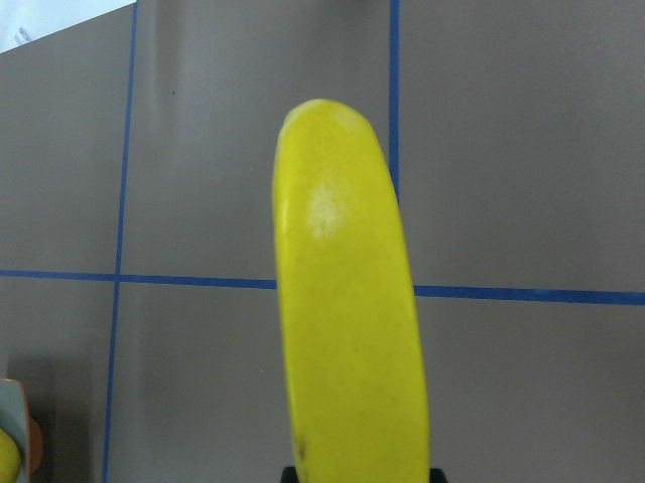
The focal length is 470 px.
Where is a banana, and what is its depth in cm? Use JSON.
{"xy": [346, 296], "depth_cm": 11.6}
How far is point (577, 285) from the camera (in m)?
0.373
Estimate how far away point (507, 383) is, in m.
0.391
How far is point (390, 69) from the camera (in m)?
0.470
